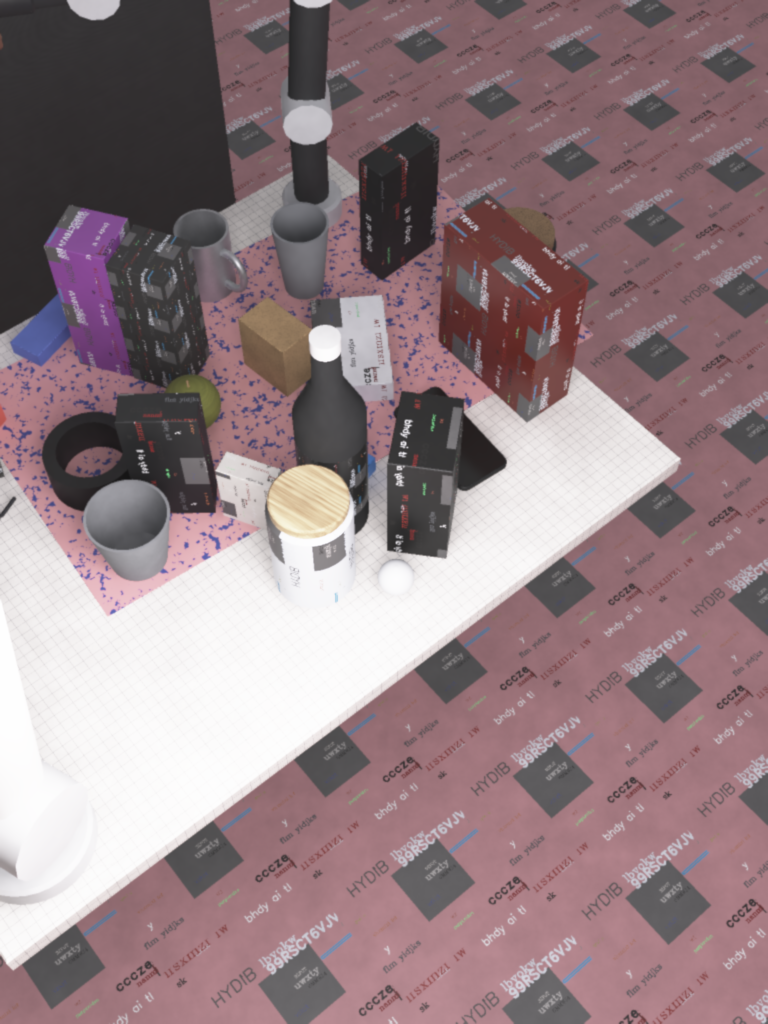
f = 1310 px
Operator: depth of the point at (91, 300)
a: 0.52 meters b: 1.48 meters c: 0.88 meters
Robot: b
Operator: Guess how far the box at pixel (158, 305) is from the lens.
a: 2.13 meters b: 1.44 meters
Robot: b
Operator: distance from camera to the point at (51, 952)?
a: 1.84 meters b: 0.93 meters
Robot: a
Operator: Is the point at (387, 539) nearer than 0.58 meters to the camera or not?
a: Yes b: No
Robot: b
